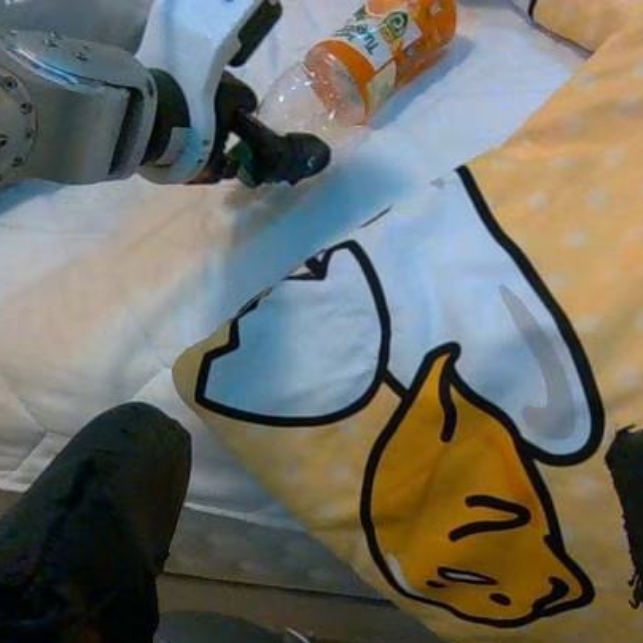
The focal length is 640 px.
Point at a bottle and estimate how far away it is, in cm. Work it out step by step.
Pixel: (392, 40)
Edges: (335, 33), (390, 96)
Size in the image = sqrt((390 - 335)^2 + (96 - 33)^2) = 84 px
True size ≈ 5.1 cm
Distance from the camera = focal length * true size / size in the image = 640 * 5.1 / 84 = 38.9 cm
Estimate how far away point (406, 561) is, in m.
0.358
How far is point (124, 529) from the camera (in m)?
0.074
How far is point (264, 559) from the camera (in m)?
0.507
